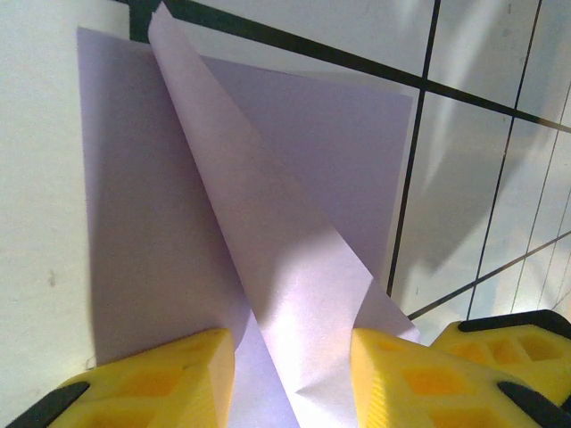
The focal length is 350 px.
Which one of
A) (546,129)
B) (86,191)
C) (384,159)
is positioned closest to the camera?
(86,191)

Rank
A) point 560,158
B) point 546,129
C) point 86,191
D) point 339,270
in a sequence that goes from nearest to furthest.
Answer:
1. point 86,191
2. point 339,270
3. point 546,129
4. point 560,158

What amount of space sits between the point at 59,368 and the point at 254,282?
0.042m

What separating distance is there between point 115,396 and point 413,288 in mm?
132

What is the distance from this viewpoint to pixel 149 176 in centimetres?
7.0

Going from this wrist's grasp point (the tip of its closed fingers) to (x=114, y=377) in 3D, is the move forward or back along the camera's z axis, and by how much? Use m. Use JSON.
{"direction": "back", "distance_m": 0.027}

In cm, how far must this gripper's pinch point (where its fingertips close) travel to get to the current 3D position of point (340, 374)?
1.9

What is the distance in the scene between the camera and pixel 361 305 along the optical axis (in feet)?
0.290

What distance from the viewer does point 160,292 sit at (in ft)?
0.255

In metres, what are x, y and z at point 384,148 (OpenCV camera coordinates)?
(0.034, -0.023, 0.119)

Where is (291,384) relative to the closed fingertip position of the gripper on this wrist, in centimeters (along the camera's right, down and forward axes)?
(0.1, 1.4, 0.6)

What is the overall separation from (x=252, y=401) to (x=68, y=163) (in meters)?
0.084

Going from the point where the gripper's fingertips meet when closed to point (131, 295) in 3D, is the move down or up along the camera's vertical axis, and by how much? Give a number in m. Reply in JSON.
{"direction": "up", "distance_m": 0.018}

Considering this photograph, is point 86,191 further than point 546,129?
No

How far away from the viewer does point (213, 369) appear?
0.243 feet

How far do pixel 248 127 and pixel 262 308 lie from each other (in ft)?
0.145

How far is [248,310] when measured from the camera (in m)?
0.096

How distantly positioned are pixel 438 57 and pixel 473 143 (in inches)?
2.15

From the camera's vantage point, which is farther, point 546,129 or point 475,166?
point 546,129

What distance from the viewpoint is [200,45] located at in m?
0.070

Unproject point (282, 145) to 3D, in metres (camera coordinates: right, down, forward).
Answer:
(0.000, -0.018, 0.090)

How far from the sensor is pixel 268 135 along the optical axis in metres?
0.087

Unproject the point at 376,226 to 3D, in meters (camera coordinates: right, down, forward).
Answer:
(0.034, 0.004, 0.127)

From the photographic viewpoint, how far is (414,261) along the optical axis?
0.504ft

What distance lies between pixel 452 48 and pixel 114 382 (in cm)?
15.1

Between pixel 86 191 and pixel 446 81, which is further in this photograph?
pixel 446 81

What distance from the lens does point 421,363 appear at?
2.81 inches
